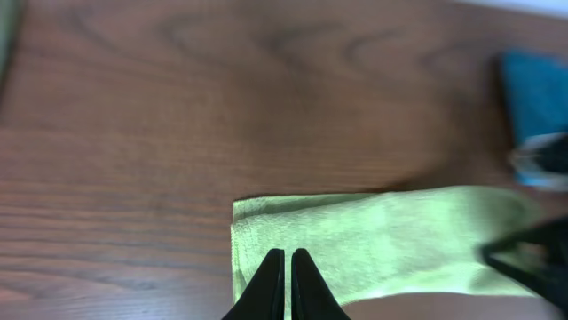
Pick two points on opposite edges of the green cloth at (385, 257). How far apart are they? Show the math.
Physical size ≈ 11.1 cm
Endpoints: (382, 194), (388, 295)
Size in the image = √((388 - 382)² + (295 - 194)²) = 101 px
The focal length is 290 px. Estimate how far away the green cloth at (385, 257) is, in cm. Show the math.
Depth = focal length · physical size / size in the image = 290 · 11.1 / 101 = 31.9 cm
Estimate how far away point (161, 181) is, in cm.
28.3
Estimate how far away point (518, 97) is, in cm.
37.5
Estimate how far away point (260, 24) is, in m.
0.34
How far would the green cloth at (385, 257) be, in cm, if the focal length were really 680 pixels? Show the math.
Depth = focal length · physical size / size in the image = 680 · 11.1 / 101 = 74.7 cm
